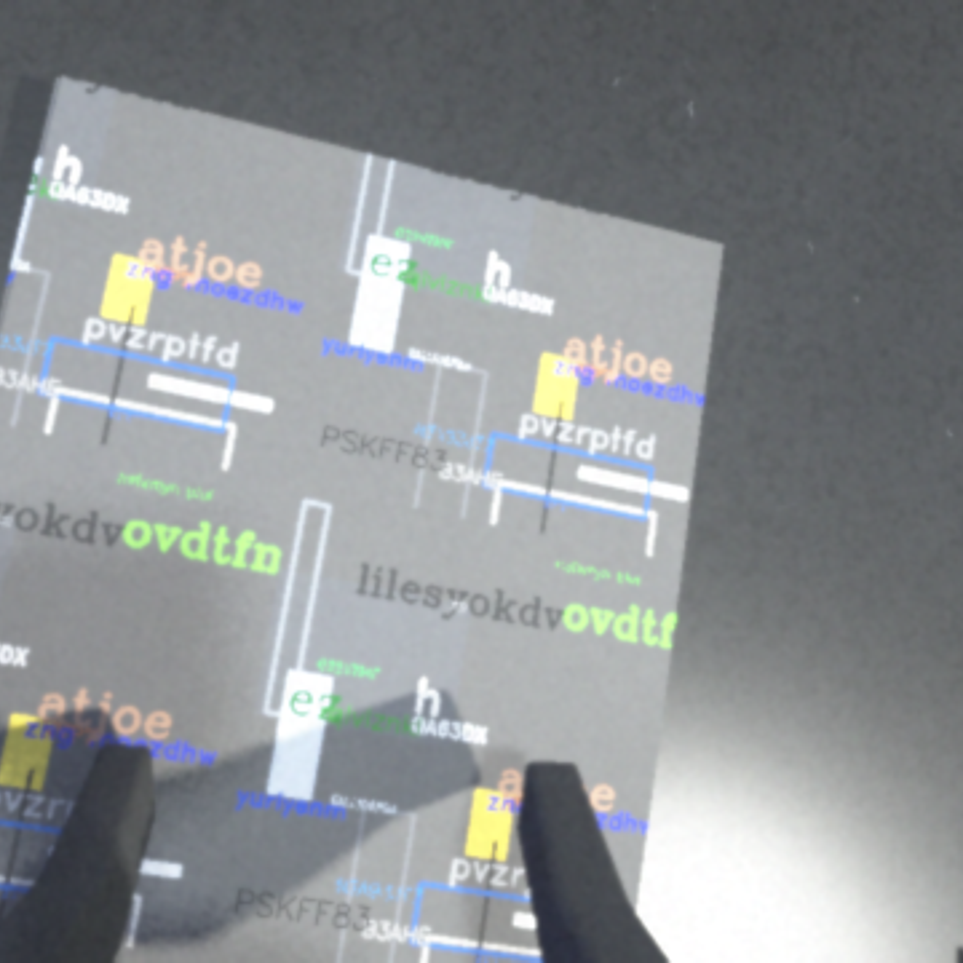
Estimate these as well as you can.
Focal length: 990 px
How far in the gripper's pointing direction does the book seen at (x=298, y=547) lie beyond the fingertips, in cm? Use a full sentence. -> Along the tool axis, the book seen at (x=298, y=547) sits beyond the tool tip by 2.9 cm.
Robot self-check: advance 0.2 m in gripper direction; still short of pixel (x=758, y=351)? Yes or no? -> no
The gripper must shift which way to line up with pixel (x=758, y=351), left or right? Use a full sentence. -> Pixel (x=758, y=351) is positioned to the gripper's right.
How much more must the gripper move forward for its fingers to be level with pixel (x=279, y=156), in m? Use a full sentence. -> Along the tool axis, pixel (x=279, y=156) sits beyond the tool tip by 0.064 m.
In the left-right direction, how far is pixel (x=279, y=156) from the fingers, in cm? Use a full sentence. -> Seen from the wrist camera, pixel (x=279, y=156) is offset from the fingertips by 1.1 cm to the left.
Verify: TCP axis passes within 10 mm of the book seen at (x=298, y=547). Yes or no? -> no
